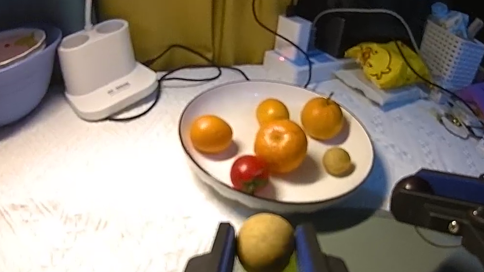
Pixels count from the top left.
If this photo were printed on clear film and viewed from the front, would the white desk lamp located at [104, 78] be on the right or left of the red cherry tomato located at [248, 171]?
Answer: Left.
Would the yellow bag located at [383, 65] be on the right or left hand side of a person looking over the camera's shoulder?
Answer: Right.
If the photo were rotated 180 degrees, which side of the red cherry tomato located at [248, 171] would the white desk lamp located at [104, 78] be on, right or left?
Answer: Right.
